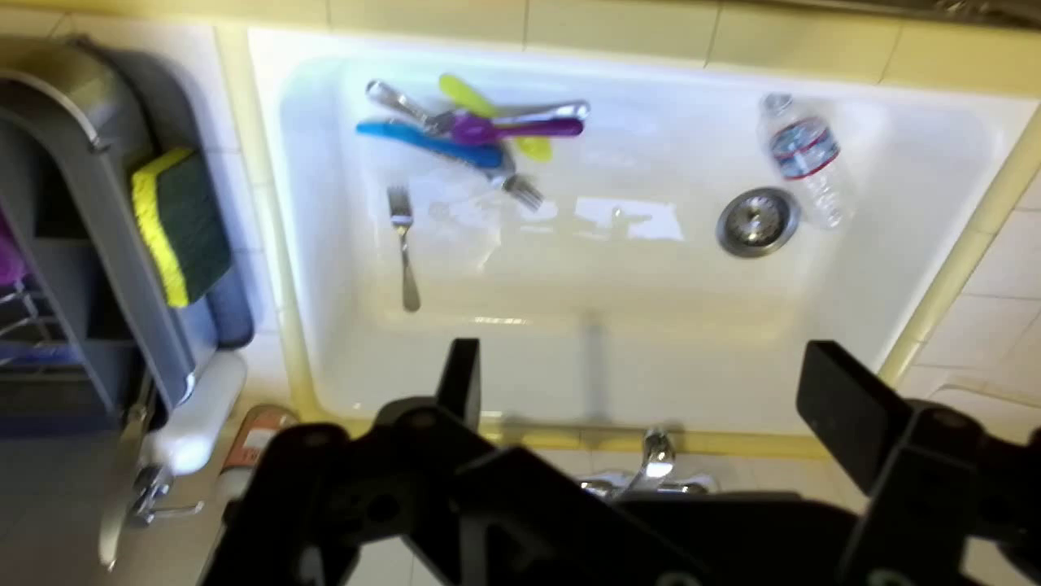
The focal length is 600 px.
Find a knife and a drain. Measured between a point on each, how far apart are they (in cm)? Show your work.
Knife: at (122, 481), depth ≈ 51.1 cm
Drain: at (755, 222), depth ≈ 81.1 cm
Gap in the image plane ≈ 70.6 cm
Depth gap = 81.1 − 51.1 = 30.0 cm
Total distance = √(gap in the image plane² + depth gap²) = √(70.6² + 30.0²) = 76.7 cm
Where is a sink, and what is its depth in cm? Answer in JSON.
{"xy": [676, 382], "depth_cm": 85.1}
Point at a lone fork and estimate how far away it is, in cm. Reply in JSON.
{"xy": [403, 243], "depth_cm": 79.7}
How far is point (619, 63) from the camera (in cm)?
49.6
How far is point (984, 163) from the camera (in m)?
0.631
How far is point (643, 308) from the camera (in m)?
0.890
